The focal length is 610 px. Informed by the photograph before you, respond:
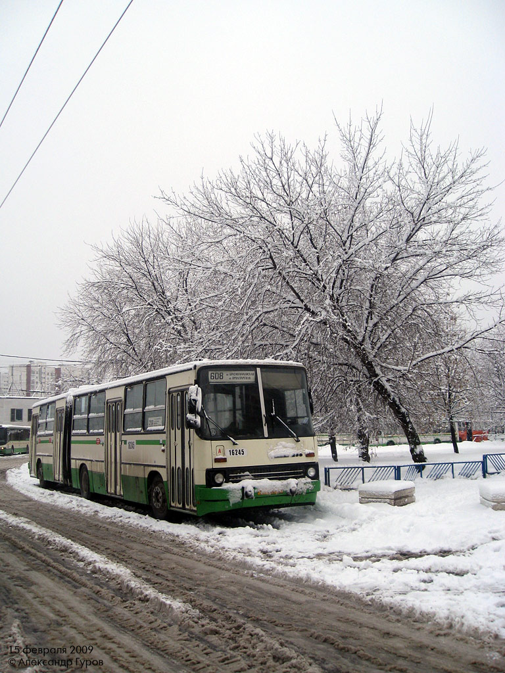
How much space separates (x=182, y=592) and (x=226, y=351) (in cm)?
1169

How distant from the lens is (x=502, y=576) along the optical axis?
21.0 ft

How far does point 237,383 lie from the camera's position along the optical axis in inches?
433

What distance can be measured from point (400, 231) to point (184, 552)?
1208 centimetres

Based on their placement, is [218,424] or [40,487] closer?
[218,424]

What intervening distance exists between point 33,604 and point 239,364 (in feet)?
18.8

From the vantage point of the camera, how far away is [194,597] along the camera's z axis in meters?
6.25

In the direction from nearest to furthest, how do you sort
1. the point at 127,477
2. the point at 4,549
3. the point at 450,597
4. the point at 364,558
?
the point at 450,597 < the point at 364,558 < the point at 4,549 < the point at 127,477

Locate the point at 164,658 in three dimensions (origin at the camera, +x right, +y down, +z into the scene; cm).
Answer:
(-67, 245, 462)

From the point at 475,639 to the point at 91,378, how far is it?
26.5 meters

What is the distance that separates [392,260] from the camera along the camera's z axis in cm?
1730

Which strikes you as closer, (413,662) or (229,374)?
(413,662)

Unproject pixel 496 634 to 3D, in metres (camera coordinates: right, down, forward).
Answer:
(1.96, 2.40, 4.89)

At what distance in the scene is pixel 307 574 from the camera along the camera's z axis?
704cm

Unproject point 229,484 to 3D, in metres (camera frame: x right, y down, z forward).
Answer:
(-0.38, 2.50, 10.28)

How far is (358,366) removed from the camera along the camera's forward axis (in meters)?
18.2

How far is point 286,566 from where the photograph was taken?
24.8ft

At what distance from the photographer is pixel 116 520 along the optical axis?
1225cm

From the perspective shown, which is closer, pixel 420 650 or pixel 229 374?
pixel 420 650

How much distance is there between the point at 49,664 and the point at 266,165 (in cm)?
1604

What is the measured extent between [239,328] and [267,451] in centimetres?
708

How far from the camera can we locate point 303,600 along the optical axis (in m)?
6.08

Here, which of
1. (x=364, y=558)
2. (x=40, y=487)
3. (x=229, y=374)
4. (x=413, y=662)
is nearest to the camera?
(x=413, y=662)
